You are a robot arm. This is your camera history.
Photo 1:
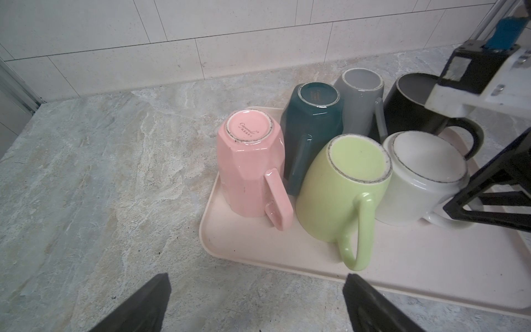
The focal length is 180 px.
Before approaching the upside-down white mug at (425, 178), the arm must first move 16.8 centimetres right and 0.5 centimetres up.
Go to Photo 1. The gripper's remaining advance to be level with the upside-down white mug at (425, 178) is 9.8 centimetres.
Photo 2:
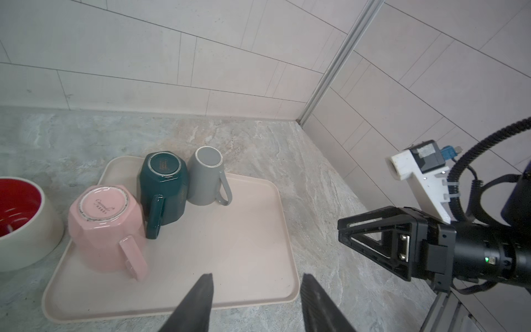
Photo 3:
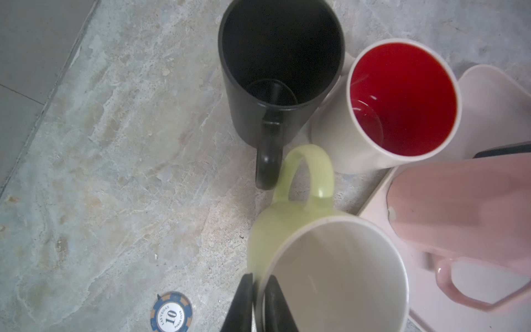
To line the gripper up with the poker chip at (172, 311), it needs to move 8.3 centimetres left.
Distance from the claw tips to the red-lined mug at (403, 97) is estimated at 18.8 centimetres.
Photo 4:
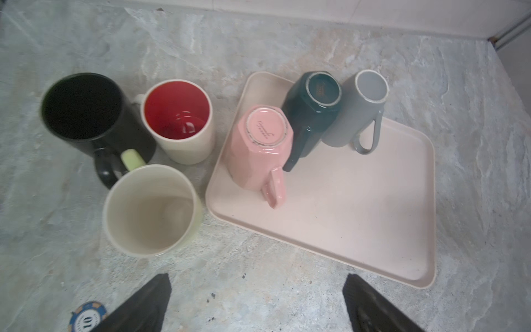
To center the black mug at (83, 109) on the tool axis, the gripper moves 20.5 centimetres left and 5.6 centimetres up.
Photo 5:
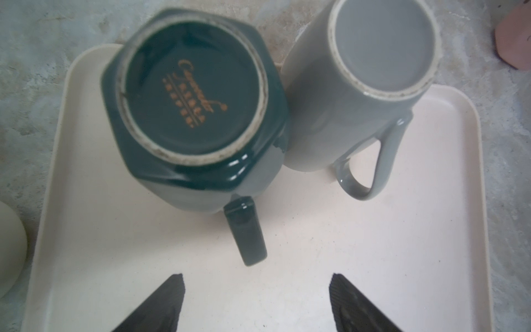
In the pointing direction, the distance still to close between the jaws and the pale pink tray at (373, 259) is 5.9 centimetres.
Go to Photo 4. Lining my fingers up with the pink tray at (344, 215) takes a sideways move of 15.1 centimetres right.
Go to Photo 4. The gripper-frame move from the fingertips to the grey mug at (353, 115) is 14.5 centimetres right, 4.1 centimetres up and 21.6 centimetres forward.
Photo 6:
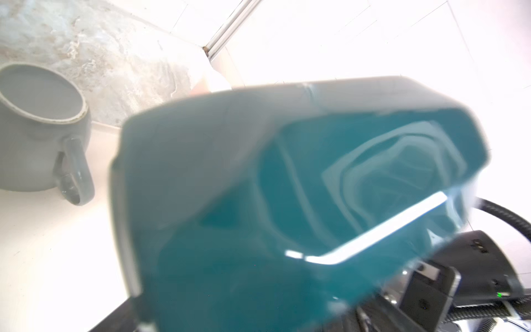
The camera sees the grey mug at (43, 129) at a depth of 14.5 centimetres.
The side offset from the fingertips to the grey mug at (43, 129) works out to 16.5 centimetres left.
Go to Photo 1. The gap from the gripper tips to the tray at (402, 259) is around 21.7 centimetres.
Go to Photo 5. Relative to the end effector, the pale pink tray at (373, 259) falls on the right.
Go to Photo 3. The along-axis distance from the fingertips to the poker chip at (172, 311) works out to 4.9 centimetres.
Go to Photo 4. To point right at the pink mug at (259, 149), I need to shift 0.5 centimetres right and 2.3 centimetres up.
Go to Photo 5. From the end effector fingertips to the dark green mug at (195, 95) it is 8.5 centimetres.
